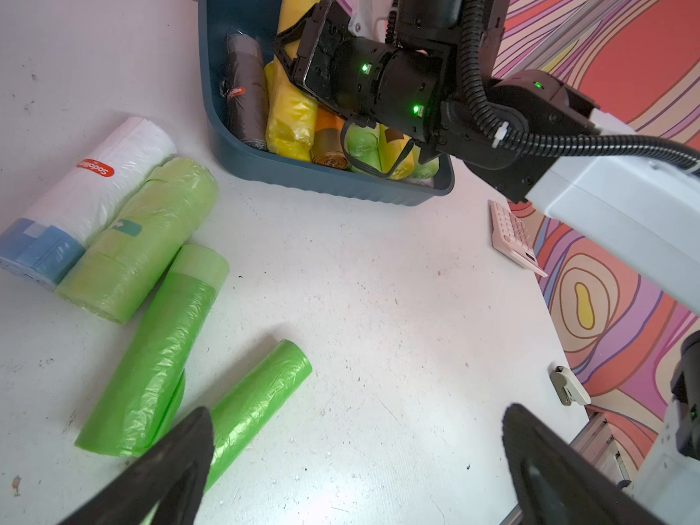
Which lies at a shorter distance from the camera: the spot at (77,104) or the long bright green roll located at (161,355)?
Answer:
the long bright green roll located at (161,355)
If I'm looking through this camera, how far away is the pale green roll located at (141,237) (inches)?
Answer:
about 8.9in
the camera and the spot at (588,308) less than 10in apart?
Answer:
no
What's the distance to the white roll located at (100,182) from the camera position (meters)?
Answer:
about 0.229m
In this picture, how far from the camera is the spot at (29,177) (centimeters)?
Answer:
about 24.0cm
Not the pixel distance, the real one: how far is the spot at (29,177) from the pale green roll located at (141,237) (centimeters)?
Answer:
about 11.0cm
